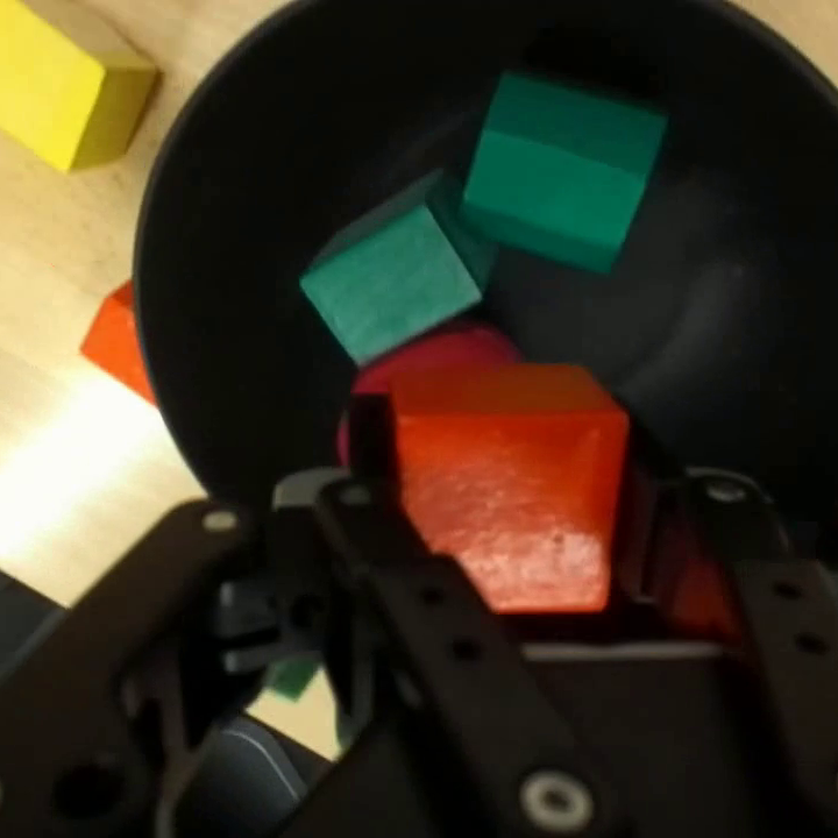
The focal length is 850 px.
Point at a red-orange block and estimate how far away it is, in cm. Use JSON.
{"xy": [513, 432], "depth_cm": 14.4}
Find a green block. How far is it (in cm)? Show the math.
Location: (569, 143)
Opposite edges: (477, 145), (641, 197)
Apparent size = sqrt((641 - 477)**2 + (197 - 145)**2) = 172 px
Physical size ~ 3.7 cm
Distance = focal length * physical size / apparent size = 850 * 3.7 / 172 = 18.3 cm
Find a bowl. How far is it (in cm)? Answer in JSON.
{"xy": [751, 324], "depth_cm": 21.4}
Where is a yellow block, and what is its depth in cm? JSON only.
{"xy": [48, 71], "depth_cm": 21.5}
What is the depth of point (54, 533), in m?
0.367
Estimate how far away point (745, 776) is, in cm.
7.7
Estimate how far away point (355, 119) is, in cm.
21.3
